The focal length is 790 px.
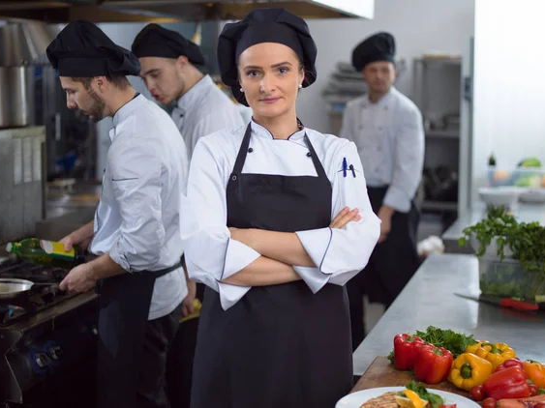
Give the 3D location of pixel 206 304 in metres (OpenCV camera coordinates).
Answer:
(-0.16, 0.25, 1.94)

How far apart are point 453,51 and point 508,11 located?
218 cm

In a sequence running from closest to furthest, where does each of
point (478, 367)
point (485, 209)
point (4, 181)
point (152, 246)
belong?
point (478, 367) < point (152, 246) < point (4, 181) < point (485, 209)

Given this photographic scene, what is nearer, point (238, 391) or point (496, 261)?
point (238, 391)

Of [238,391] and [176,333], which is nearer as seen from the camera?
[238,391]

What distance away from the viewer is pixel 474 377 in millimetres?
1782

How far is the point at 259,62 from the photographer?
6.08ft

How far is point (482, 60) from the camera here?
16.5 ft

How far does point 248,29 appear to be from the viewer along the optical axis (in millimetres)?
1867

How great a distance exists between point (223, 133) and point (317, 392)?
675 mm

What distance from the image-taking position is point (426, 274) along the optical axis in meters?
3.29

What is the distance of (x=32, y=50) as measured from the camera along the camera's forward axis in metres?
3.05

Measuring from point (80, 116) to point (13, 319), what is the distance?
2.06m

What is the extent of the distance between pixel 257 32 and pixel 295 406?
89cm

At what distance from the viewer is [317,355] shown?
1885mm

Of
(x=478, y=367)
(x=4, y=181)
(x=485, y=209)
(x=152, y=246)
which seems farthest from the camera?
(x=485, y=209)

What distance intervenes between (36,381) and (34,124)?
186 centimetres

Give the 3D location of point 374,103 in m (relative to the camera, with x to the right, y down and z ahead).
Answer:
(0.59, -0.59, 4.61)

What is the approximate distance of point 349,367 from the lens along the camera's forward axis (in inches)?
77.0

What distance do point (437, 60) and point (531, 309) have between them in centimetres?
435

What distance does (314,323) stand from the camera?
188 centimetres

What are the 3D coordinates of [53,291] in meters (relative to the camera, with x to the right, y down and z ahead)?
(-0.73, 0.29, 2.62)
